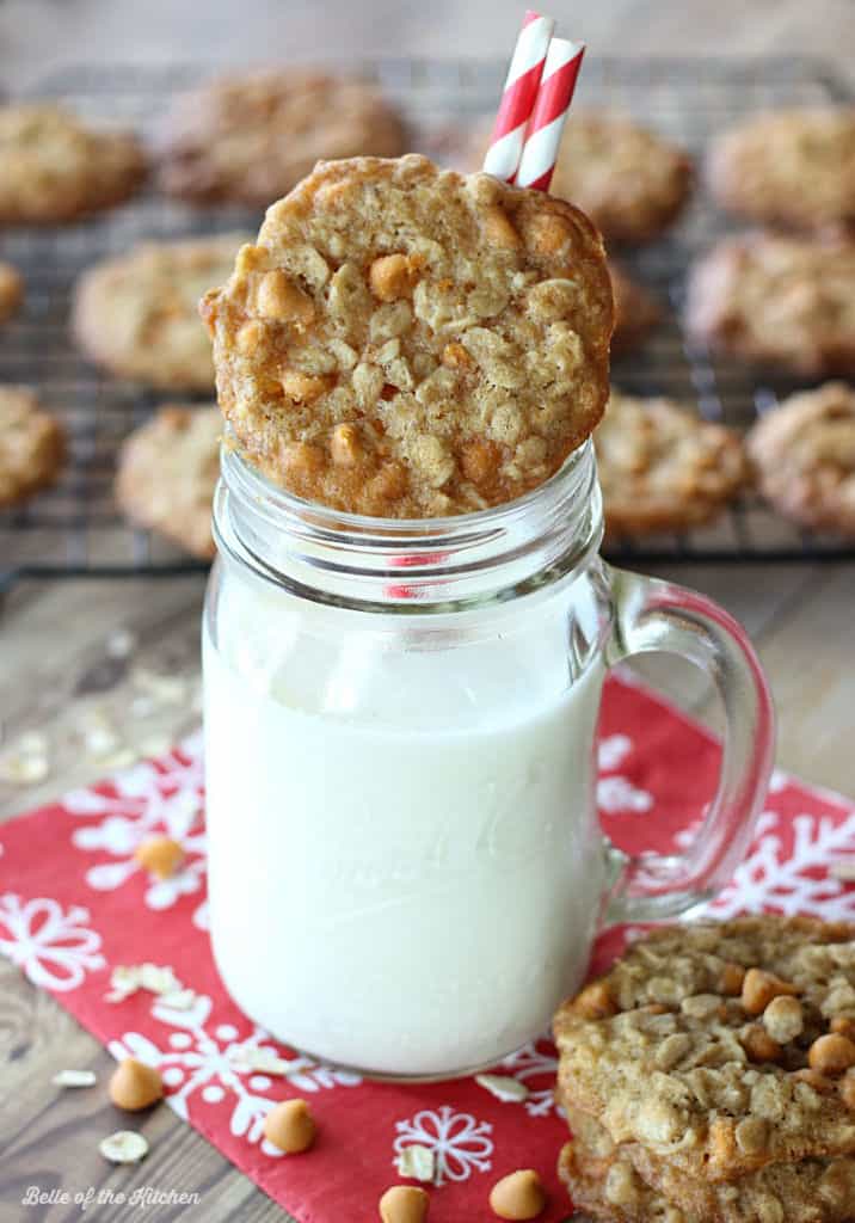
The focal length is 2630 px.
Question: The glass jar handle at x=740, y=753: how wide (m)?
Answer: 0.039 m wide.

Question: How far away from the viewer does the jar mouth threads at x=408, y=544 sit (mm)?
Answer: The jar mouth threads at x=408, y=544 sits about 493 mm away.

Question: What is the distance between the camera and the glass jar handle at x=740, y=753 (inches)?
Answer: The depth is 22.2 in.

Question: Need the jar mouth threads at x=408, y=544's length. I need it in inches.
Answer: 2.9 in end to end.

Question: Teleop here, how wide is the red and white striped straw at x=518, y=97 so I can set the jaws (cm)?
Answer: About 0.6 cm.

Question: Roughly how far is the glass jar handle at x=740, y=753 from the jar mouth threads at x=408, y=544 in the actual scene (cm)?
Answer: 10.8 cm or so.

